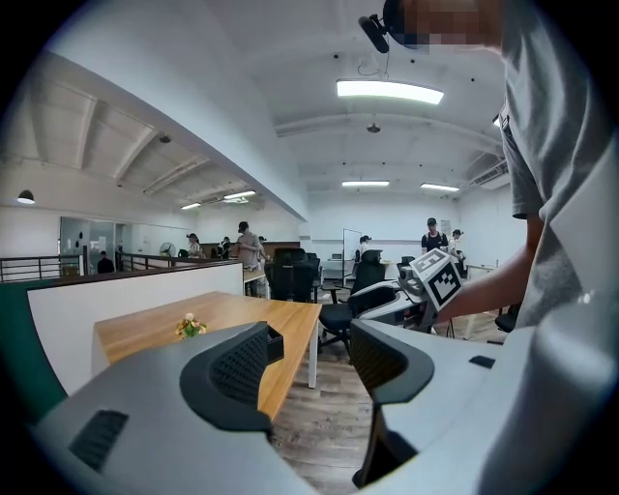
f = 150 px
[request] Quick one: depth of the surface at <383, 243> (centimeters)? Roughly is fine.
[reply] Approximately 450 centimeters.
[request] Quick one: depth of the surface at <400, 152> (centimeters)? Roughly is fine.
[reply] Approximately 280 centimeters.
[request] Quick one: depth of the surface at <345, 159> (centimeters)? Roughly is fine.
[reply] Approximately 337 centimeters.
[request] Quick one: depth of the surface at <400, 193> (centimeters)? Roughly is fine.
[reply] Approximately 439 centimeters.
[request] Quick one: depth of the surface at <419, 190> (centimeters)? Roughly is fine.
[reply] Approximately 410 centimeters.
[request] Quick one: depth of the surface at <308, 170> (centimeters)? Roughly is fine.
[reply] Approximately 400 centimeters.
